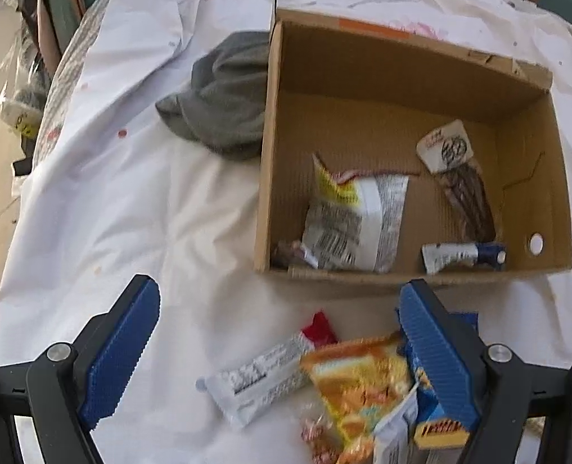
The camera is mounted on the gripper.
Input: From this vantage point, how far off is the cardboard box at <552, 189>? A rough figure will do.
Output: About 26 cm.
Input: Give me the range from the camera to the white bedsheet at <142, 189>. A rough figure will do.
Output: About 31 cm.
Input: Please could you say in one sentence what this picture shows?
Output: The picture shows a gripper above a white sheet with an open cardboard box and an assortment of colourful packets.
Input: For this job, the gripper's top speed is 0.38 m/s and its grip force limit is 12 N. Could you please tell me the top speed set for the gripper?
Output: 0.38 m/s
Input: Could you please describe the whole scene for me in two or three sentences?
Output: An open cardboard box holding a few packets sits on a white sheet, with a dark grey cloth beside it. More packets and wrappers, including yellow, blue and white ones, lie on the sheet in front of the box. Two dark gripper fingers with blue inner pads reach in from the bottom corners.
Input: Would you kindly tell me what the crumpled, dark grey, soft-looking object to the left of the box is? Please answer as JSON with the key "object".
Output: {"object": "piece of grey cloth"}
